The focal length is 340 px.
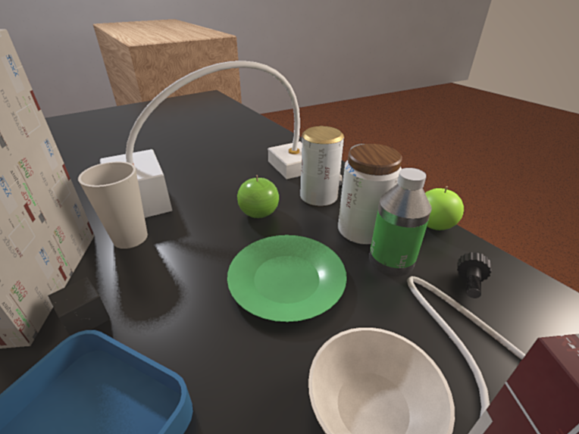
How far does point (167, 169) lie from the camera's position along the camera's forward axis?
0.694 m

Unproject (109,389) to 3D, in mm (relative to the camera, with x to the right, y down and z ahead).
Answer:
(-172, 166, 322)

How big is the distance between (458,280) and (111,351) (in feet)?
1.380

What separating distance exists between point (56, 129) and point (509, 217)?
234.5cm

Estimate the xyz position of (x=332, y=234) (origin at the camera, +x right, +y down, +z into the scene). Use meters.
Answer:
(0.066, 0.027, 0.522)

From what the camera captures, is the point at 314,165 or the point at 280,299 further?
the point at 314,165

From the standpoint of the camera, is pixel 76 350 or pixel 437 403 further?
pixel 76 350

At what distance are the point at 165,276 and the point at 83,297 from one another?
101 mm

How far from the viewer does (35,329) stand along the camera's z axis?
0.371 m

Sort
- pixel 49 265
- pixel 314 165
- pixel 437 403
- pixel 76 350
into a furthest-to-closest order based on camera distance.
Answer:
pixel 314 165, pixel 49 265, pixel 76 350, pixel 437 403

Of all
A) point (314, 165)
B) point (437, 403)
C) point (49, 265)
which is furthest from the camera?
point (314, 165)

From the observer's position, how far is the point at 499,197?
2.296 meters

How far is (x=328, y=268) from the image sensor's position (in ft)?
1.465

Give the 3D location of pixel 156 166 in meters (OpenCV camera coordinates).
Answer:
(-0.218, -0.083, 0.551)

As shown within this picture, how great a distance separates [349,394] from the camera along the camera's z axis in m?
0.318

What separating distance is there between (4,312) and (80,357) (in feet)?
0.274

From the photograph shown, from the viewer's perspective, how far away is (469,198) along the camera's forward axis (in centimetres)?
228.7

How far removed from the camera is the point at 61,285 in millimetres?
425

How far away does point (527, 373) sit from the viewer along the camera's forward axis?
0.180m

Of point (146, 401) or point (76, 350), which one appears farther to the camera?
point (76, 350)

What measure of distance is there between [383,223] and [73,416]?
0.374 m

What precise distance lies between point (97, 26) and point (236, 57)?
0.778 m

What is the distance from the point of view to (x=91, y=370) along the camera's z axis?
33.7 cm
